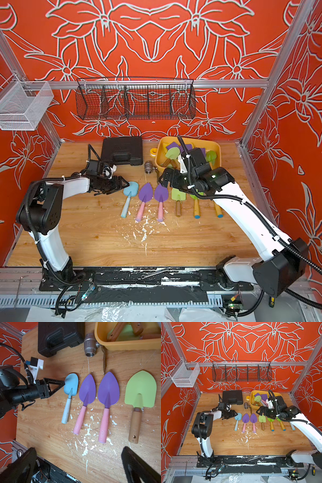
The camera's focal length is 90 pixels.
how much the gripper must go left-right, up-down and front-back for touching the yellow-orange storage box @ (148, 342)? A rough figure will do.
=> 15 centimeters to the right / 11 centimeters up / 17 centimeters forward
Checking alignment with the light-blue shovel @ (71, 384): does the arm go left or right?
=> left
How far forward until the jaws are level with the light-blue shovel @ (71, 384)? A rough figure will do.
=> 32 centimeters
